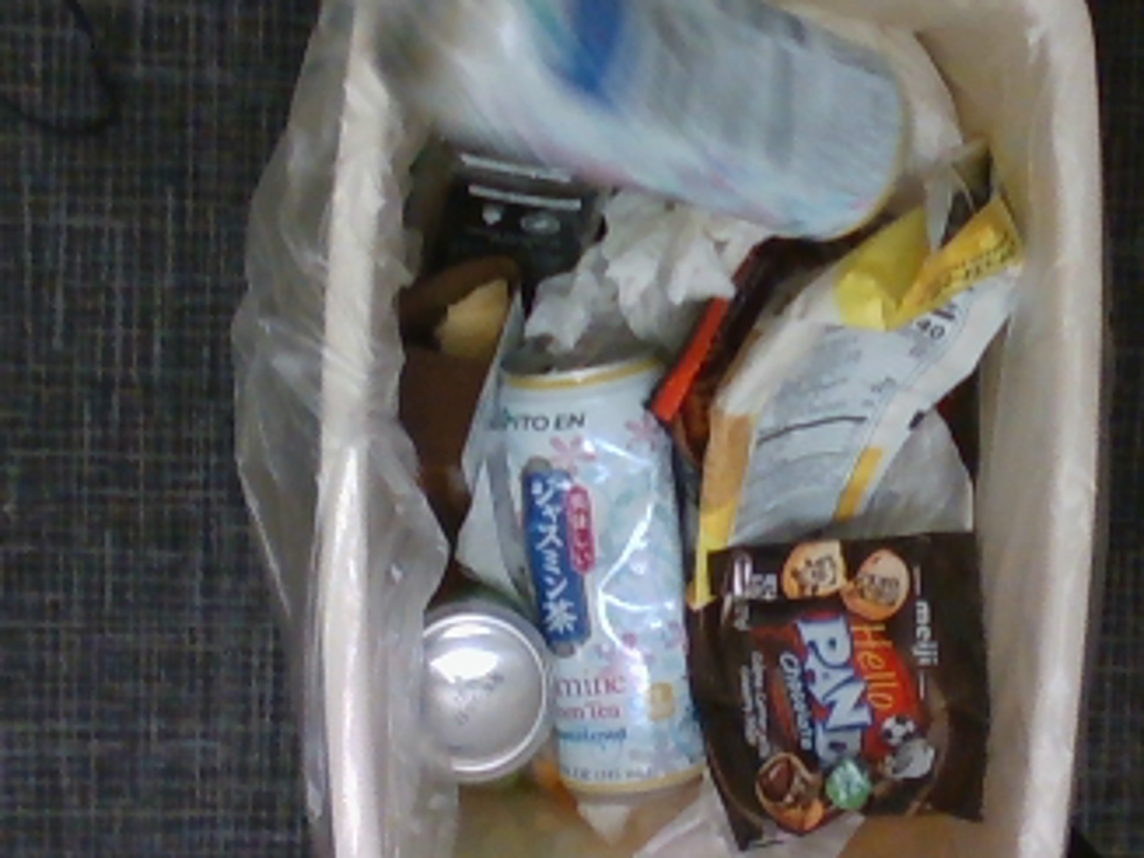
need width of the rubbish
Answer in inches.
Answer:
3.6
